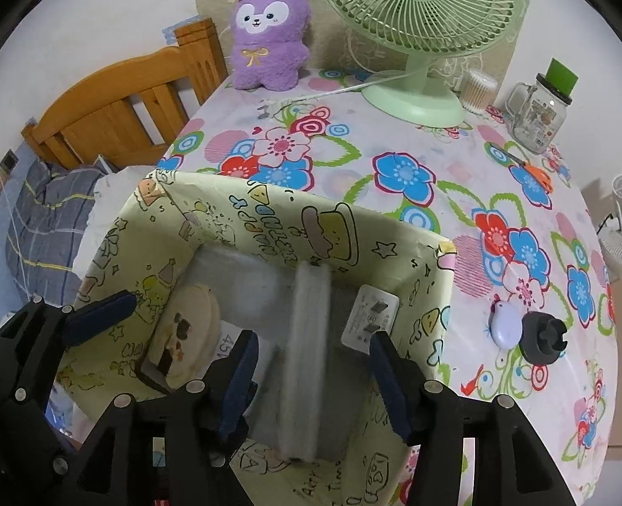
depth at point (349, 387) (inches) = 6.4
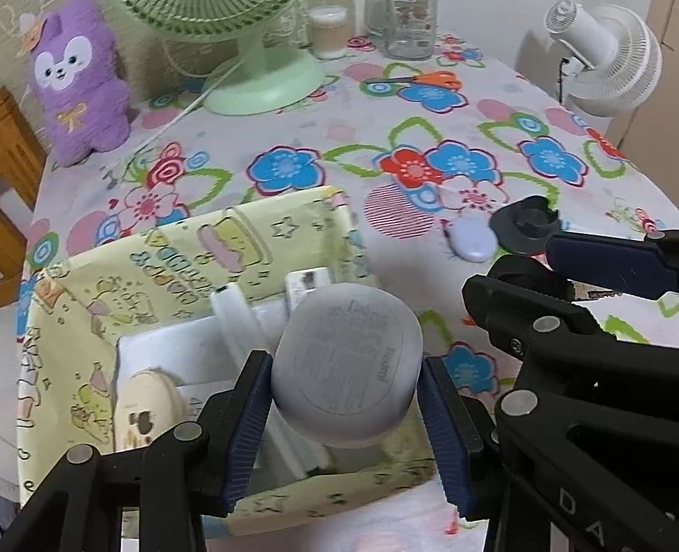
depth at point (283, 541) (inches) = 7.2
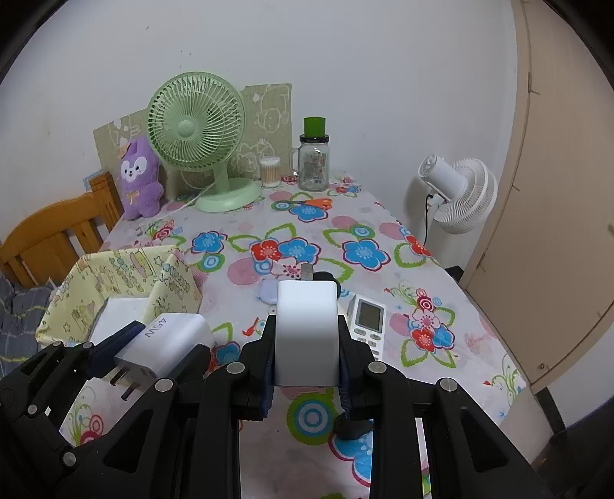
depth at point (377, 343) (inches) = 9.5
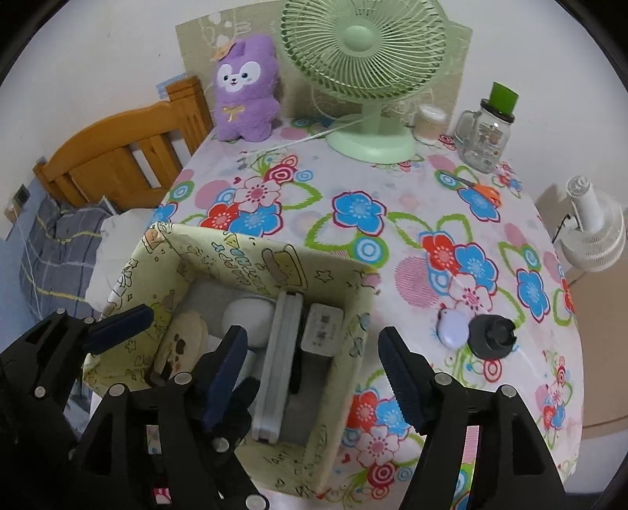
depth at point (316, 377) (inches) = 8.0
